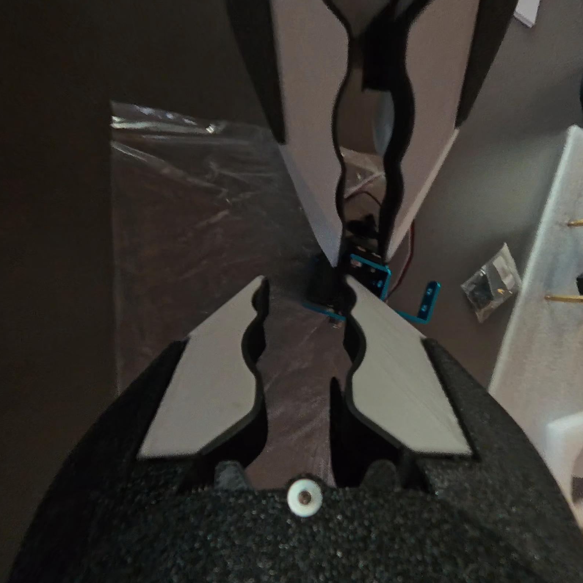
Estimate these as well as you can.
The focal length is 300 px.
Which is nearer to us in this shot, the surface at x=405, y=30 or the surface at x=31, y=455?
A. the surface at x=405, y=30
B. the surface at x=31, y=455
A.
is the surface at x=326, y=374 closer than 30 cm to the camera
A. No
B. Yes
B.
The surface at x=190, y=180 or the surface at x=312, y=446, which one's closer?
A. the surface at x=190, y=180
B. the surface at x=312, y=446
A.
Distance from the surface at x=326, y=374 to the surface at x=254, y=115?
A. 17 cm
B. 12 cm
A.
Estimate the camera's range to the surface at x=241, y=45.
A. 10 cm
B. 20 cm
A.
